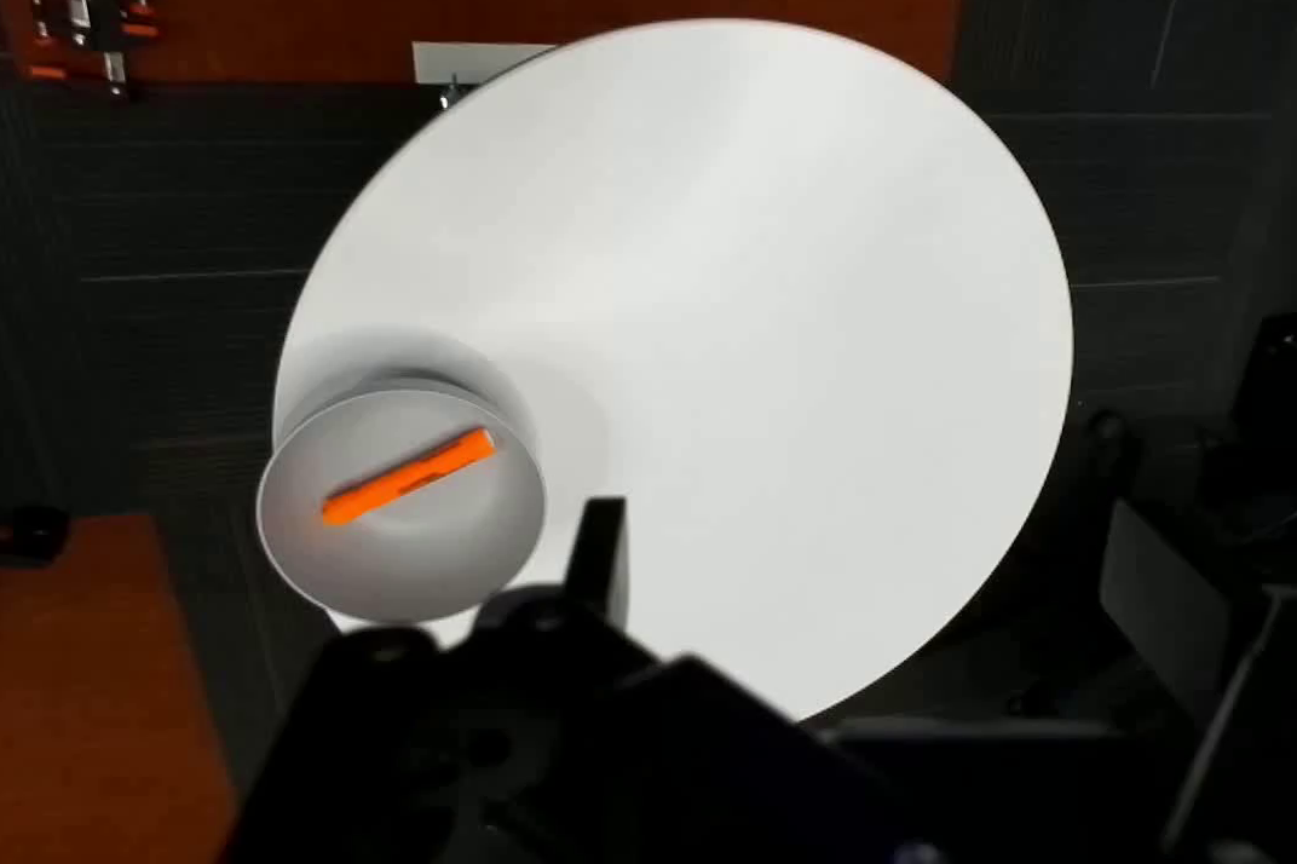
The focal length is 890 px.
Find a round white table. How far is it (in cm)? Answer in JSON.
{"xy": [738, 282], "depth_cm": 61.0}
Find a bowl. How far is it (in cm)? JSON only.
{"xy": [426, 570], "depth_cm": 61.2}
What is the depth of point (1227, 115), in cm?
158.8
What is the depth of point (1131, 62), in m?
1.491
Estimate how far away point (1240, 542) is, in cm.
200.6
